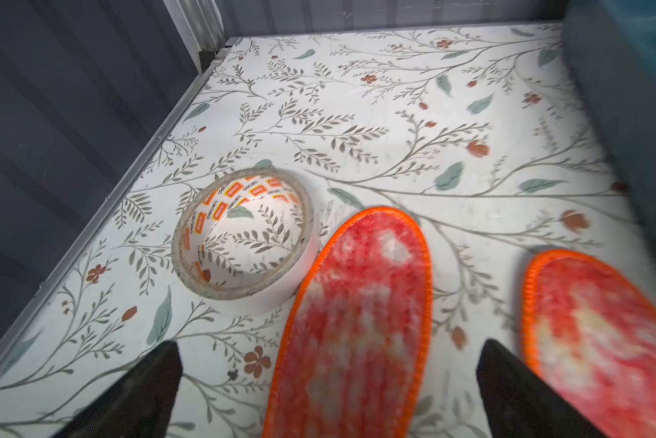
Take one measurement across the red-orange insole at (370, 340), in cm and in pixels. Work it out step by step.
Real size ~ 7.3 cm
Opposite edges: (286, 322), (428, 353)
Size in the image = sqrt((428 - 286)**2 + (353 - 322)**2) = 145 px
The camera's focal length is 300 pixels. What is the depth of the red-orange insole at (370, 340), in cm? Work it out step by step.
Distance from the camera = focal length * real size / size in the image = 300 * 7.3 / 145 = 15.1 cm
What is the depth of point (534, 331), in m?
0.146
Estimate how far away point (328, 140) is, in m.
0.256
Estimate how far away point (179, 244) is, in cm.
18.7
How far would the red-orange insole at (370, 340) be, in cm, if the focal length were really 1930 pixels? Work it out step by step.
Distance from the camera = focal length * real size / size in the image = 1930 * 7.3 / 145 = 97.2 cm
